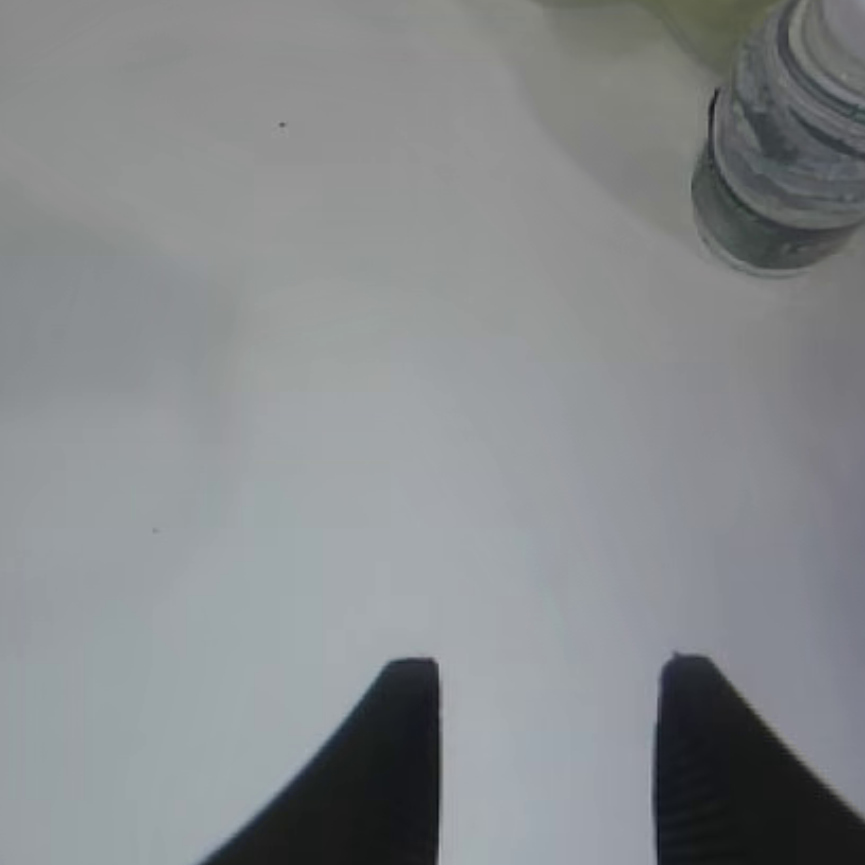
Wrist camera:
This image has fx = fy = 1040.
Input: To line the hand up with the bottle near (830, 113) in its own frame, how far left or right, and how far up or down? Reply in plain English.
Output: In the end effector's frame, pointing the fingers straight at the bottle near (830, 113) calls for a shift of 69 millimetres right and 63 millimetres up.
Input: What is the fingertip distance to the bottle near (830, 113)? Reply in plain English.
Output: The distance separating the bottle near (830, 113) from the fingertips is 190 millimetres.
